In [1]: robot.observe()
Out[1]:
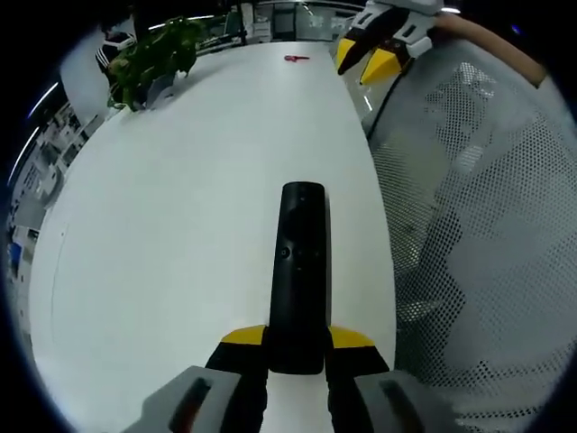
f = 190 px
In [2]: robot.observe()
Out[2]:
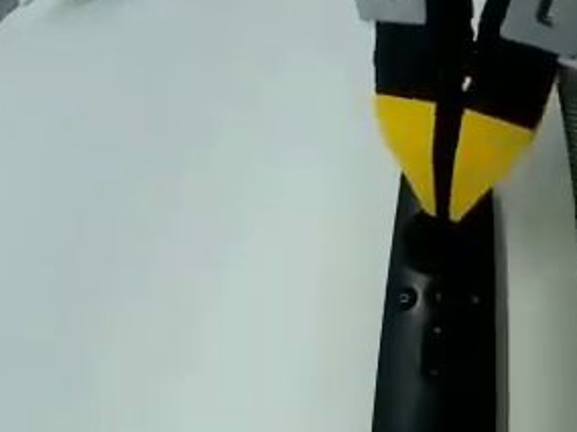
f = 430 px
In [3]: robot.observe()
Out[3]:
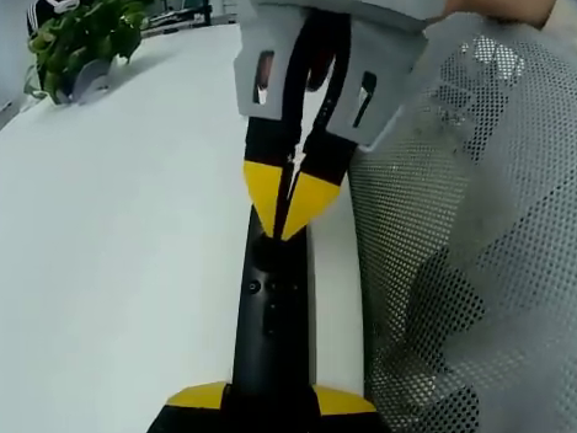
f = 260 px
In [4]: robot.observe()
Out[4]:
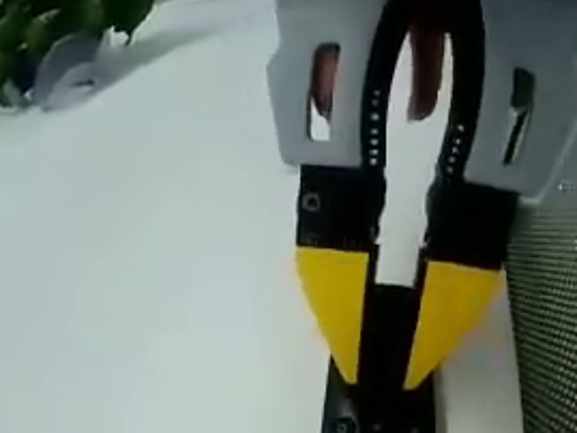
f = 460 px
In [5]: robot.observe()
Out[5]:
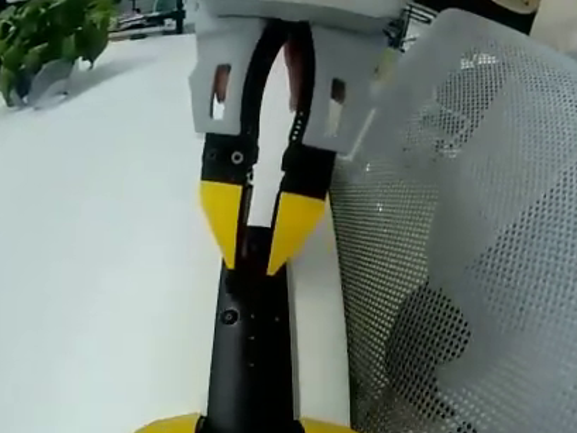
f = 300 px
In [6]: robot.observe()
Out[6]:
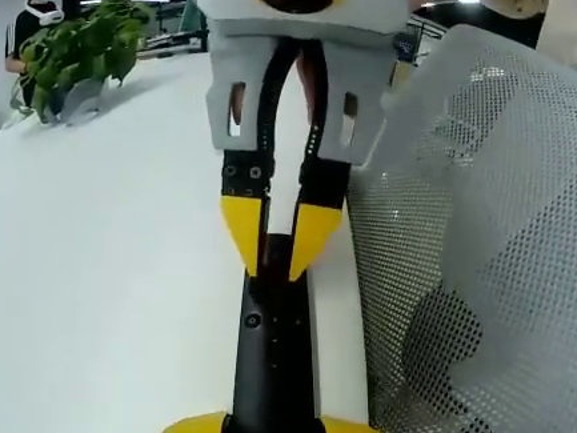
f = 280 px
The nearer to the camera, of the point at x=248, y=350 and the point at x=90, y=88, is the point at x=248, y=350.
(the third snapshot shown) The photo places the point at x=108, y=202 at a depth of 20 cm.
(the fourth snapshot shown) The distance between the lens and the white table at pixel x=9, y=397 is 17 cm.
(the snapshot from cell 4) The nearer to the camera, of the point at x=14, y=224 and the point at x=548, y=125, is the point at x=548, y=125.
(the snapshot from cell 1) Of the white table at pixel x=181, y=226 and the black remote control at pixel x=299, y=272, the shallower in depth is the black remote control.
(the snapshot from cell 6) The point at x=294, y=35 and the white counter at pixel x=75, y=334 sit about 21 cm from each other.
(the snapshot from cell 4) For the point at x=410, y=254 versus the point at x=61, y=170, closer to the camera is the point at x=410, y=254.
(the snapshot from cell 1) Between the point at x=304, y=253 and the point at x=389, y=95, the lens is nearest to the point at x=304, y=253.
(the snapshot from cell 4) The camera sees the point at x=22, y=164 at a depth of 39 cm.
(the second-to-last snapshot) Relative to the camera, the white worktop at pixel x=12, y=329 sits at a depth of 11 cm.
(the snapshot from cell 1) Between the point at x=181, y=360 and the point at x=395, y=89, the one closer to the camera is the point at x=181, y=360.
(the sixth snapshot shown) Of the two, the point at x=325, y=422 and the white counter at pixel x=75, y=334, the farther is the white counter at pixel x=75, y=334.
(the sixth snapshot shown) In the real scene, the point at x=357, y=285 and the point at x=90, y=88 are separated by 59 cm, point to point.
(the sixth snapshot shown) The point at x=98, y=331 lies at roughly 13 cm from the camera.
